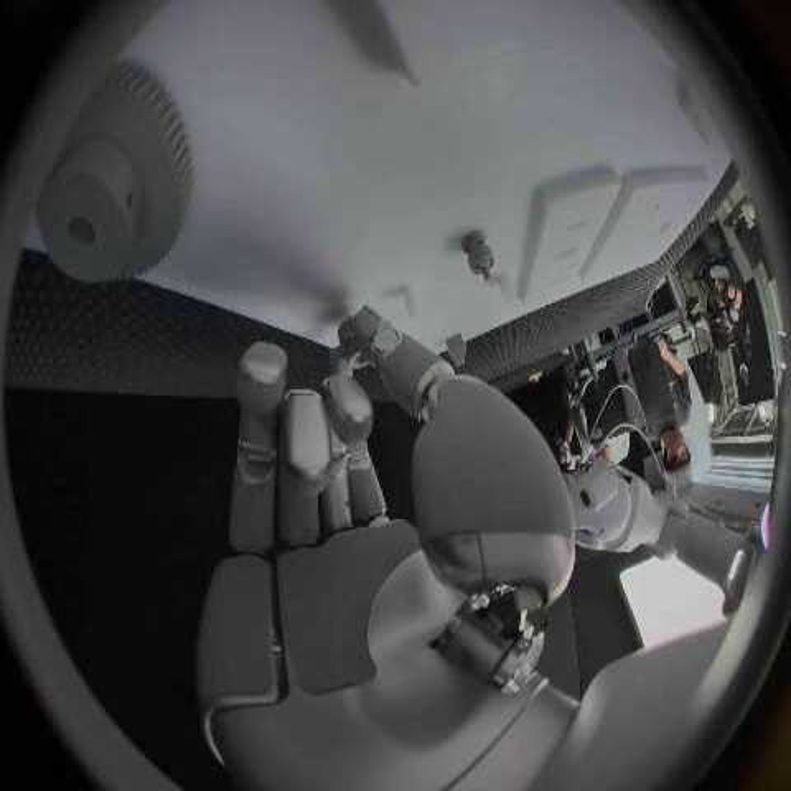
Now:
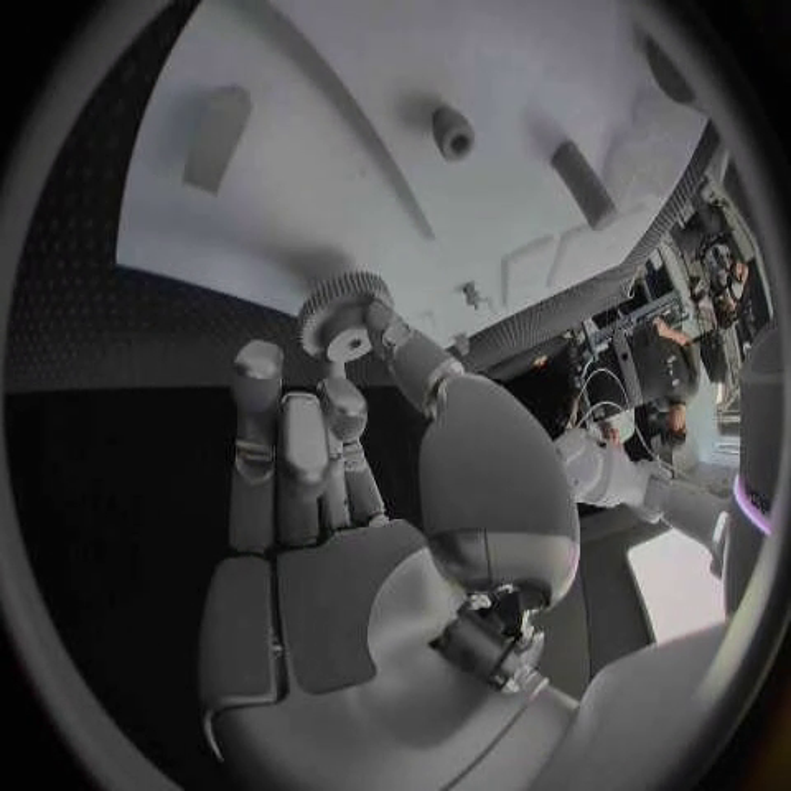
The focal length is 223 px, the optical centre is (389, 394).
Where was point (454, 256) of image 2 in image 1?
[444, 152]
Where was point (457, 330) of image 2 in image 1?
[452, 329]
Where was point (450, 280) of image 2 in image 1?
[439, 222]
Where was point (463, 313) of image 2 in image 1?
[461, 302]
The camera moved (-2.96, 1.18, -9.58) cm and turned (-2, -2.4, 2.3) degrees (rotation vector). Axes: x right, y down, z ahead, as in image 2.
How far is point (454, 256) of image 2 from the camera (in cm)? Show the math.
Match in image 1: (444, 152)
Lens distortion: too large to triangulate
Estimated depth ≈ 15.3 cm
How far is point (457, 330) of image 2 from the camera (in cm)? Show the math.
Match in image 1: (452, 329)
Lens distortion: too large to triangulate
Estimated depth ≈ 30.4 cm
